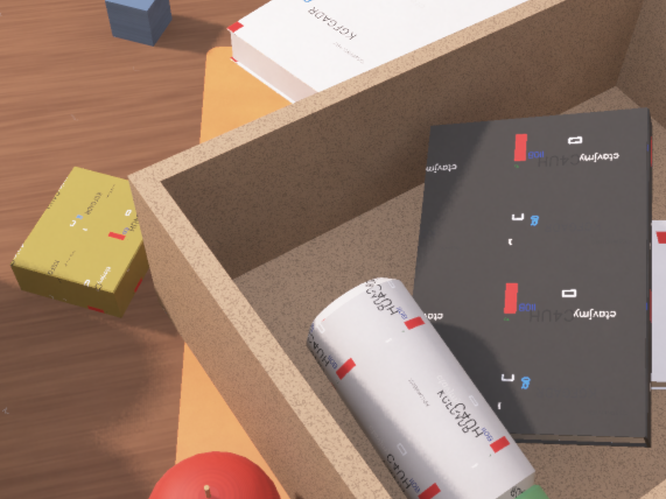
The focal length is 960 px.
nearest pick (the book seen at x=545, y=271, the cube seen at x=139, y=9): The book
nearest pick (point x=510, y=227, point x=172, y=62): Point x=510, y=227
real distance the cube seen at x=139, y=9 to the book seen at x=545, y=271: 38.4 cm
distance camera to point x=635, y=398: 48.8 cm
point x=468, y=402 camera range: 48.0 cm
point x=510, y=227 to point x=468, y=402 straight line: 12.3 cm
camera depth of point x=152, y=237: 53.6 cm
